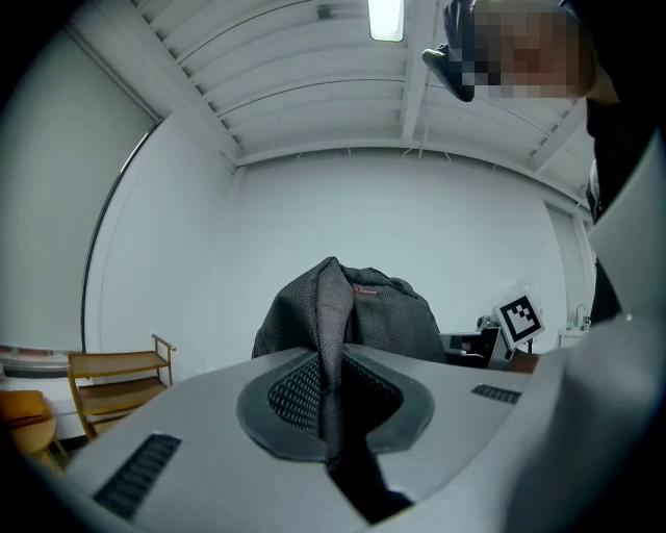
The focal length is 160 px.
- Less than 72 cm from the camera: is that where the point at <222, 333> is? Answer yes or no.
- no
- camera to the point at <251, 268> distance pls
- roughly 121.8 cm
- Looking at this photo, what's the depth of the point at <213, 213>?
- roughly 122.5 cm
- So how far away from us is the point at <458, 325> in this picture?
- roughly 93.4 cm
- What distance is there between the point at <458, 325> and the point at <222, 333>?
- roughly 188.8 cm
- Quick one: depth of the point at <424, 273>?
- roughly 104.6 cm
